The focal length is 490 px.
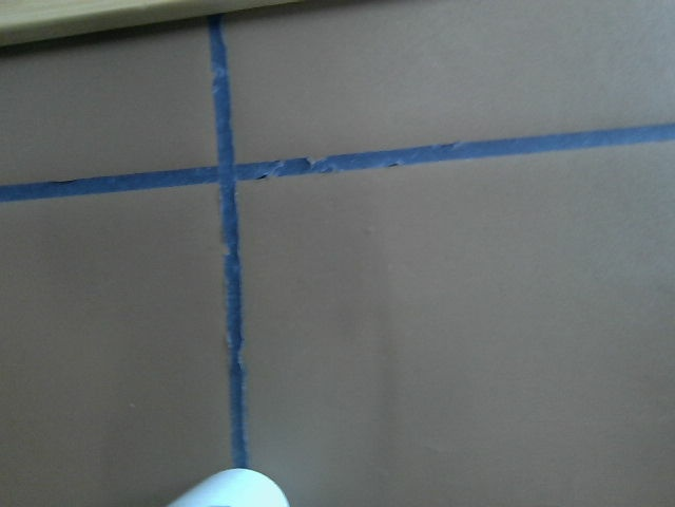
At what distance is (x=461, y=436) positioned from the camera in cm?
27.2

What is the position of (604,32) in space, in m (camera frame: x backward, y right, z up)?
(-0.292, 0.160, 0.132)

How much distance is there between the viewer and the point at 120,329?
0.920 ft

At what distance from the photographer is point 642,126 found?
0.938 feet

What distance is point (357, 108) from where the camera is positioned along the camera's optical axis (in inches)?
11.39

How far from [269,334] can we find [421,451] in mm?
107

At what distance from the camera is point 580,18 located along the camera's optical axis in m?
0.293

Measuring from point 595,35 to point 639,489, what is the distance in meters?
0.262

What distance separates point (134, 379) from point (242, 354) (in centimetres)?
6.3

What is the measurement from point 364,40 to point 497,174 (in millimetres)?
113

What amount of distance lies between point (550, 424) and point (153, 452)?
223 mm

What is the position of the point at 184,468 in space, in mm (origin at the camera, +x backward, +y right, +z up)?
(-273, -87, -121)

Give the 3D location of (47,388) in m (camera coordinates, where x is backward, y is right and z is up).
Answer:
(-0.278, -0.166, -0.078)

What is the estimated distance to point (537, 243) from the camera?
281 mm

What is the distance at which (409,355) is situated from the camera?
276 millimetres

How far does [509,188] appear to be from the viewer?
28.4 cm

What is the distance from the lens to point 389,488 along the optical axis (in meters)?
0.270

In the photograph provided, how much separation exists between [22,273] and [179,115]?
13.0 centimetres
